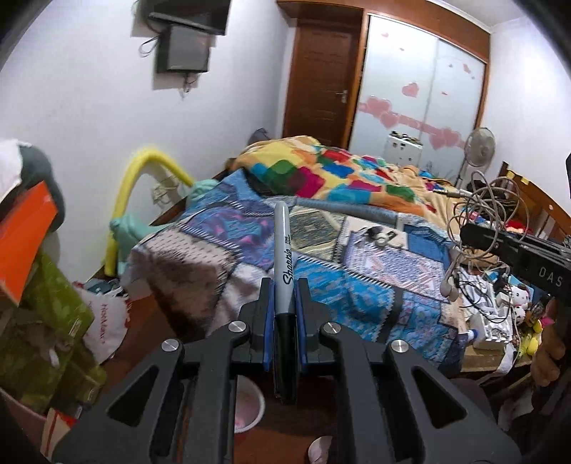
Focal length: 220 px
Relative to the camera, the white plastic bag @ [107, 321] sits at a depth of 572 mm.
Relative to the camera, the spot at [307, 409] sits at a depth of 567 mm.
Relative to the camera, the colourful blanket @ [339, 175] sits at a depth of 965 mm.
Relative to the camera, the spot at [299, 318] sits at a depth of 89 mm.
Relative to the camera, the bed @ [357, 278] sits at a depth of 488 mm.
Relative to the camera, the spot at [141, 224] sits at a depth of 820 mm.
